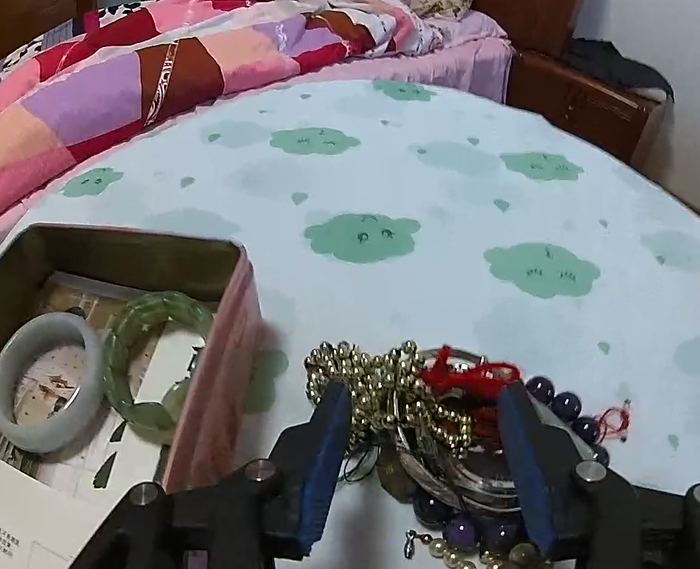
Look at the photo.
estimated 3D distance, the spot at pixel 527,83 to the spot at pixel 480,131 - 46.1 inches.
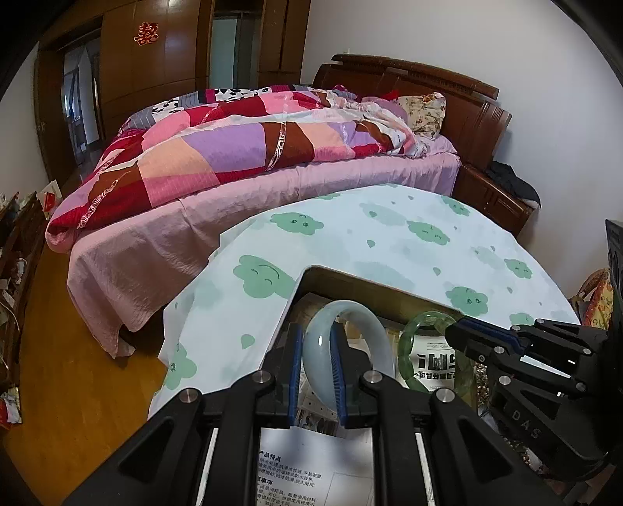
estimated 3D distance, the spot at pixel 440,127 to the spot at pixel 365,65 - 41.7 inches.
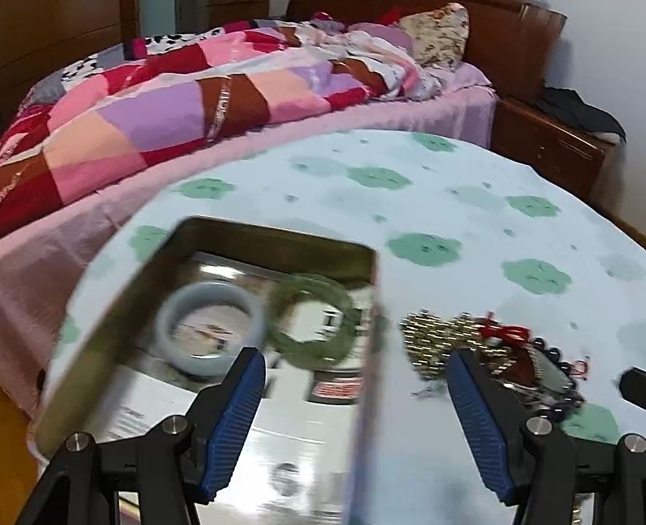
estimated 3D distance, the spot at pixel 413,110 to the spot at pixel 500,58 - 26.6 inches.
